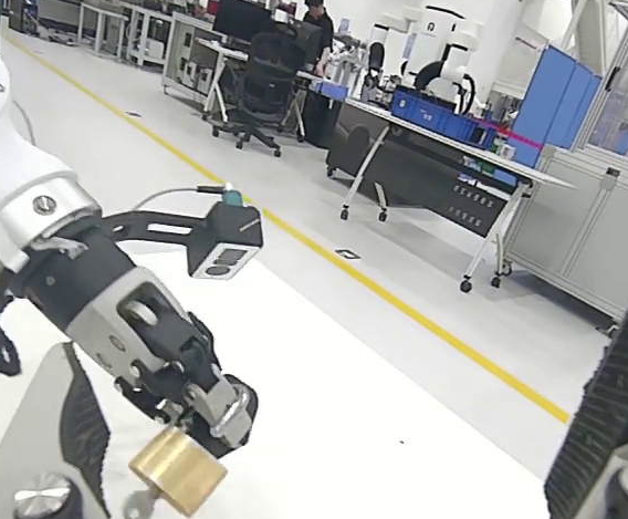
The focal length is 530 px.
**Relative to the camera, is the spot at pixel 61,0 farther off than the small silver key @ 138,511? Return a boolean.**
true

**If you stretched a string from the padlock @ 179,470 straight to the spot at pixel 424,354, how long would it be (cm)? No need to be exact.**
200 cm

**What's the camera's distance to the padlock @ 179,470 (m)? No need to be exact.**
0.27 m

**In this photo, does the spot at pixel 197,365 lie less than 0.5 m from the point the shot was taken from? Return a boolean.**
true

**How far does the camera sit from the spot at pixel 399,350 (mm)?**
2165 mm

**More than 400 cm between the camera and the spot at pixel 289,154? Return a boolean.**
true

